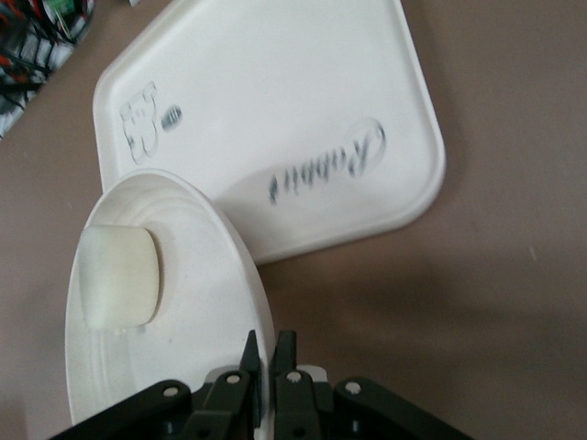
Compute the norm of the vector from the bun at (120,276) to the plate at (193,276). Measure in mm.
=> 46 millimeters
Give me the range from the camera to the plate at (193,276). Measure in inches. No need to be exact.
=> 8 inches
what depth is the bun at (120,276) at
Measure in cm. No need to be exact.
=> 22 centimeters
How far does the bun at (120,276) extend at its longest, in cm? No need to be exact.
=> 7 centimeters
